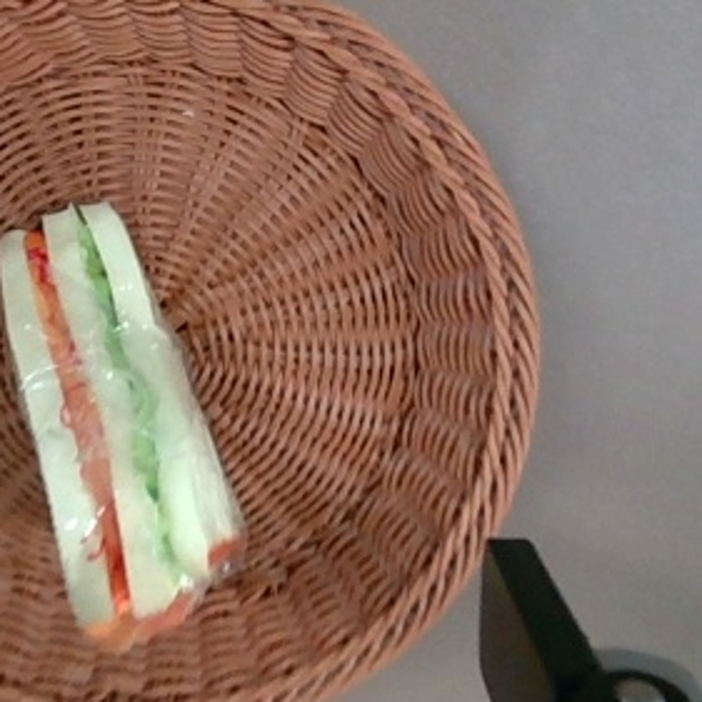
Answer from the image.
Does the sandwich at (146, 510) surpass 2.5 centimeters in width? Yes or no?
yes
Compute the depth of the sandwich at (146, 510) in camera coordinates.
about 29.1 centimeters
